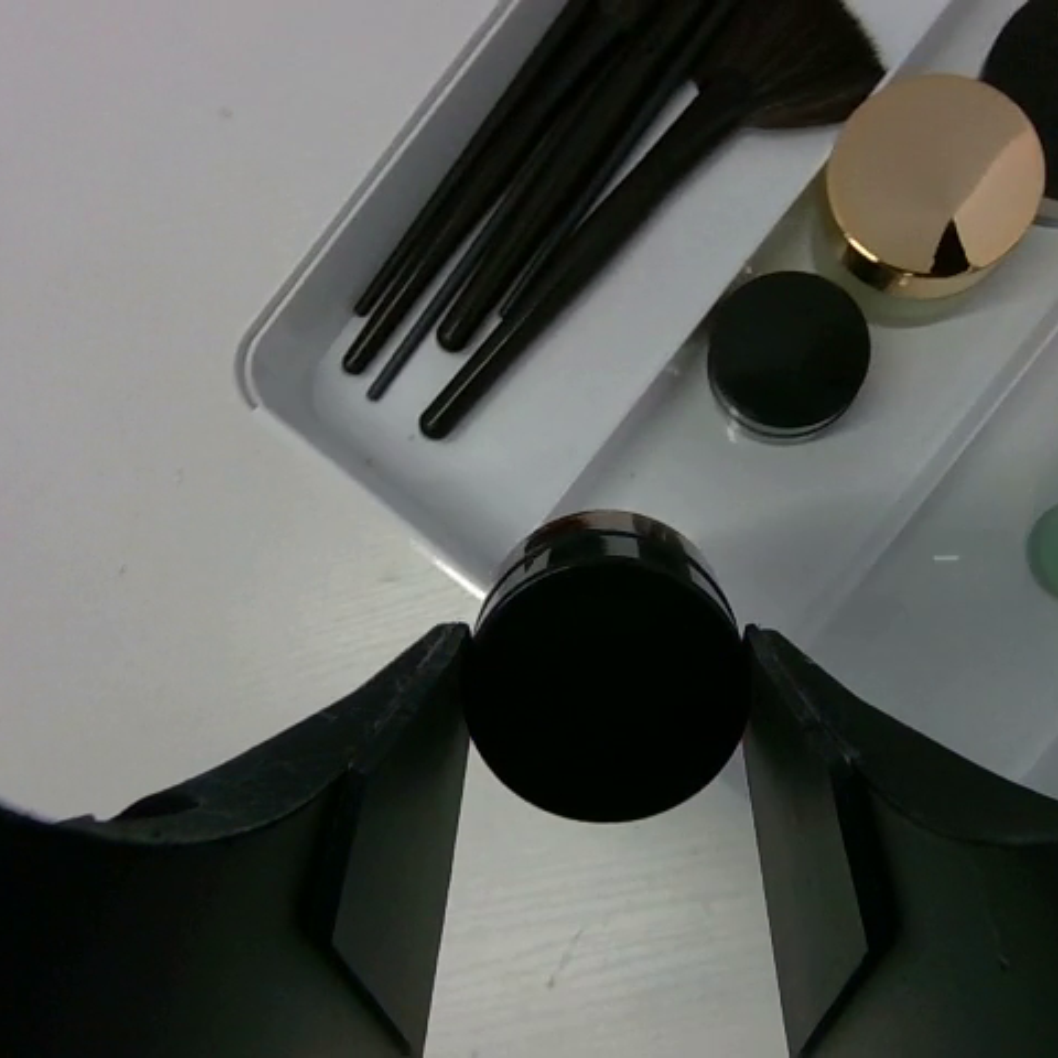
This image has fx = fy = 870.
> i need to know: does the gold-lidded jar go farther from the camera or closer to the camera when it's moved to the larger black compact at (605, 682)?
Closer
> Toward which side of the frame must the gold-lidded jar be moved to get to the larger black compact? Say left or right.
Left
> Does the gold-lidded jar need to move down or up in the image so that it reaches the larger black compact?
Down
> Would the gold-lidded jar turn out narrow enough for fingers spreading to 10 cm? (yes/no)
Yes
